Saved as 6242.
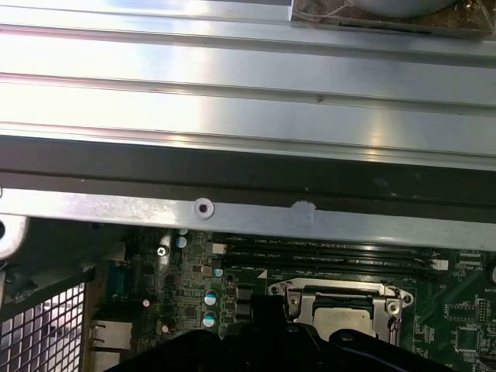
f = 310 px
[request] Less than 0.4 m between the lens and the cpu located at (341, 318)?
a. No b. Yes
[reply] b
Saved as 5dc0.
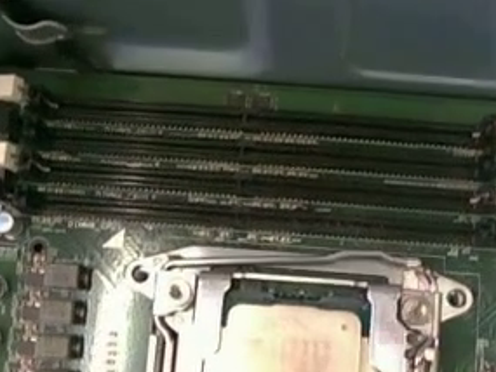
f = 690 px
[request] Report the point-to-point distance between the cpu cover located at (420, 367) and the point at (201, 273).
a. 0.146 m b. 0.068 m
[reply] b
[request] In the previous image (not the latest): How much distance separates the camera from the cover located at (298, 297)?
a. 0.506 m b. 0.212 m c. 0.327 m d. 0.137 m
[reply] b
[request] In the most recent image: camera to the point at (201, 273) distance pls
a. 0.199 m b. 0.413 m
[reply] a
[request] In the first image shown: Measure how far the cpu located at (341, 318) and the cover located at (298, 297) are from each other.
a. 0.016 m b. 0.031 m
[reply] b
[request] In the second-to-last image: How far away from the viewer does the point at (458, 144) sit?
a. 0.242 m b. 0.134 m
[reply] a
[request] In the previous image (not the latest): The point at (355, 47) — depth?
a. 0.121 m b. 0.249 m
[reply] b
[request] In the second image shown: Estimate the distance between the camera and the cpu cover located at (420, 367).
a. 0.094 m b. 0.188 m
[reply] b
